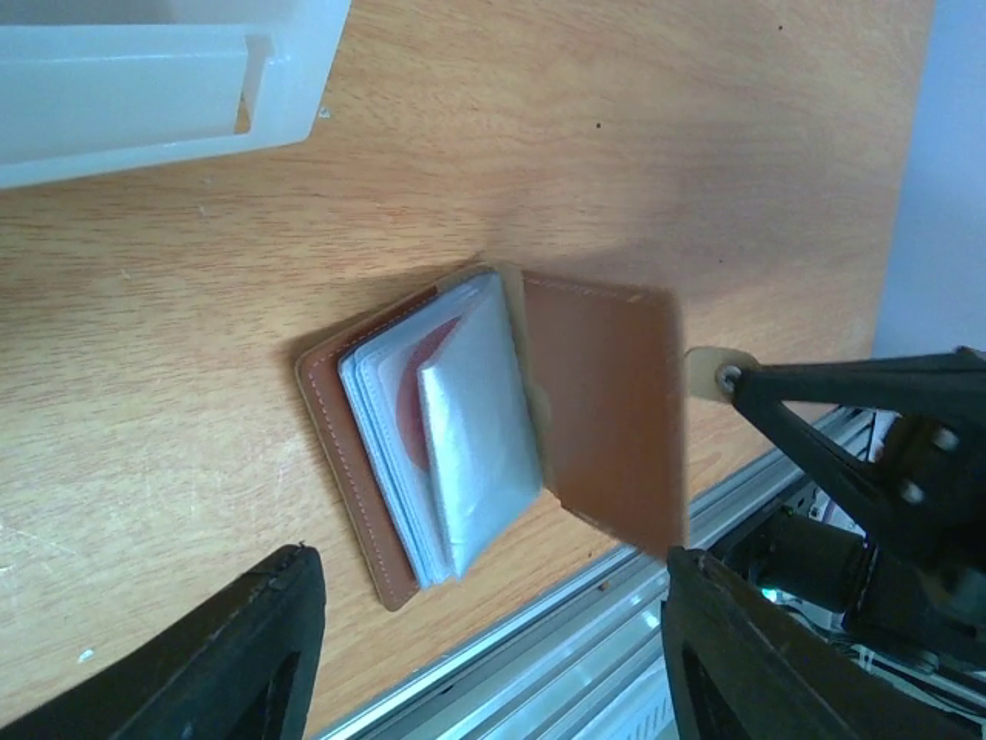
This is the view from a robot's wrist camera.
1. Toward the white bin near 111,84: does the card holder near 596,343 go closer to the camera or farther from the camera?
closer
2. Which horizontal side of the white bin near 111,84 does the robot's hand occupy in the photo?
right
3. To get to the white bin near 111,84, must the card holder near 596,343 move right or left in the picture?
left
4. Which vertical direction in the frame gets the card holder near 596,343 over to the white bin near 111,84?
up
